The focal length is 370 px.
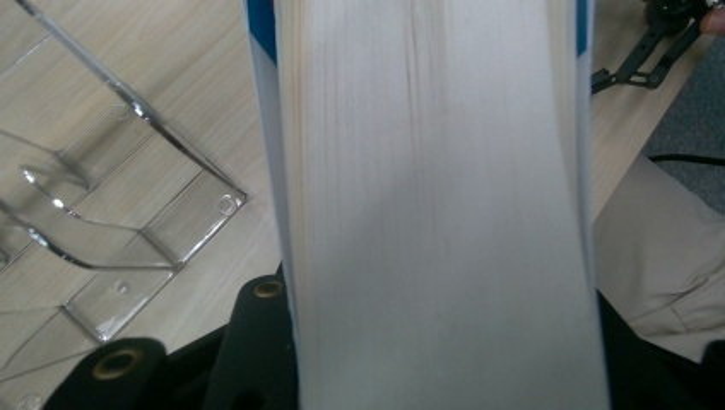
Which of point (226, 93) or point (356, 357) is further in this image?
point (226, 93)

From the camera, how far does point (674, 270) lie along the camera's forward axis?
1.309ft

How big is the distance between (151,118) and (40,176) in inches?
3.90

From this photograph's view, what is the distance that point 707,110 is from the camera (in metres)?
1.184

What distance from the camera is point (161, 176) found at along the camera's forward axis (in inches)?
12.34

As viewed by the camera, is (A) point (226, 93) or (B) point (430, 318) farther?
(A) point (226, 93)

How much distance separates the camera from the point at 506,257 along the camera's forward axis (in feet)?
0.201

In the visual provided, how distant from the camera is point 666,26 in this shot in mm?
300

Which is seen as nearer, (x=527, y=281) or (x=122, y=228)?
(x=527, y=281)

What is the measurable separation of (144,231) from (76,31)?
0.633 ft

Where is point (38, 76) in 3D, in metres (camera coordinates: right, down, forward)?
(-0.281, -0.112, 0.319)

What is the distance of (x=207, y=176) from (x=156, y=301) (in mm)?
109

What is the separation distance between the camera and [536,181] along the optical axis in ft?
0.205

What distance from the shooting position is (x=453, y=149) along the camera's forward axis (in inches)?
2.49

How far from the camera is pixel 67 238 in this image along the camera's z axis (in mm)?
299

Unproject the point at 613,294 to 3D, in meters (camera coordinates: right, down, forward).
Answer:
(0.284, 0.102, 0.419)

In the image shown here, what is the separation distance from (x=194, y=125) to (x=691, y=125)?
1478mm

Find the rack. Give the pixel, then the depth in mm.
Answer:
(110, 212), 306 mm
